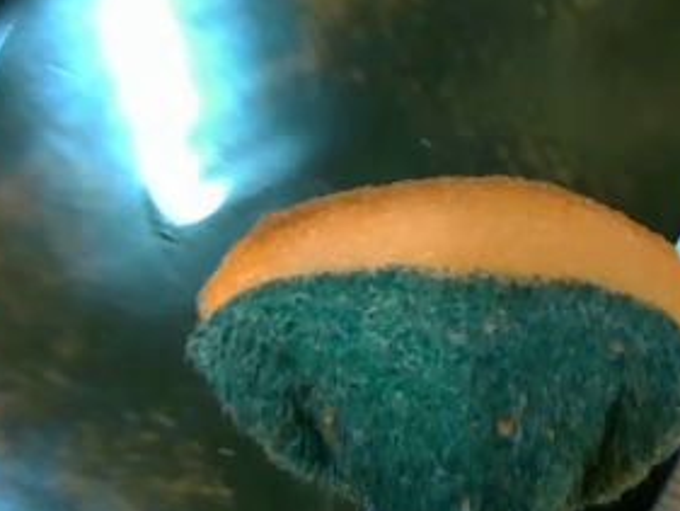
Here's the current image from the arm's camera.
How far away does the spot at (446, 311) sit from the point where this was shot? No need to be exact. 7 cm or so.
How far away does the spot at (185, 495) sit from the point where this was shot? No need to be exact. 20 cm or so.
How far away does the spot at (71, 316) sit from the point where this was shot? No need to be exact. 20 cm or so.
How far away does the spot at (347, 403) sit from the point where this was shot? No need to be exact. 7 cm or so.
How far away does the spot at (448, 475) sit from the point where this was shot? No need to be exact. 7 cm or so.
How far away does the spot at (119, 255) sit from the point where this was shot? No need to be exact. 20 cm or so.
